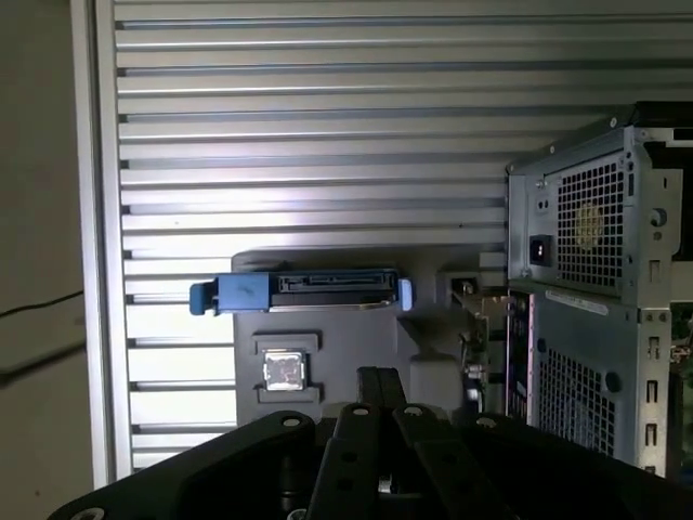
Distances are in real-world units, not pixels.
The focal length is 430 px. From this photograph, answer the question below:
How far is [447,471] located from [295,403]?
0.302 metres

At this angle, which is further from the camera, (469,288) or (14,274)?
(14,274)

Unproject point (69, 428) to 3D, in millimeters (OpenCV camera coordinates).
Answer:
(-789, 464, 1203)

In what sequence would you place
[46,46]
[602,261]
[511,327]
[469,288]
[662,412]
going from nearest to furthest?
[662,412]
[602,261]
[469,288]
[511,327]
[46,46]

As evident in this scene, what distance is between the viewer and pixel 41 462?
47.64 inches

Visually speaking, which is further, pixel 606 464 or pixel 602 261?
pixel 602 261

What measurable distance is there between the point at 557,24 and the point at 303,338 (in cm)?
35.1

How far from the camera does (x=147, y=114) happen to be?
14.63 inches

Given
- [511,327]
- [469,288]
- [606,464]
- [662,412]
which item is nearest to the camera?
[606,464]

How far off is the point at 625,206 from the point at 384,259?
7.66 inches

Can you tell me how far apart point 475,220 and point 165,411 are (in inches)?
12.88

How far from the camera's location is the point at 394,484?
11.0 cm

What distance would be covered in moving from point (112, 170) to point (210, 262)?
0.387ft

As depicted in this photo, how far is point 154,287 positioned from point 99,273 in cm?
5.0

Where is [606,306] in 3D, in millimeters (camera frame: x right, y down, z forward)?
(143, 23, 234)

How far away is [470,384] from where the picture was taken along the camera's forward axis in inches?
12.36

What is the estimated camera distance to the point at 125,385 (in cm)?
38.2

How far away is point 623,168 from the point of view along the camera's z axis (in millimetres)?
239

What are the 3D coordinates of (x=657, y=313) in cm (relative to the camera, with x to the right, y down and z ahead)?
(15.4, 2.4, 21.0)

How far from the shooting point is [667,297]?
0.689 ft

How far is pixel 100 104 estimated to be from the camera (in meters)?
0.372

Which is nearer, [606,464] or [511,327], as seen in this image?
[606,464]

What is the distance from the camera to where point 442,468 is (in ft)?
0.274
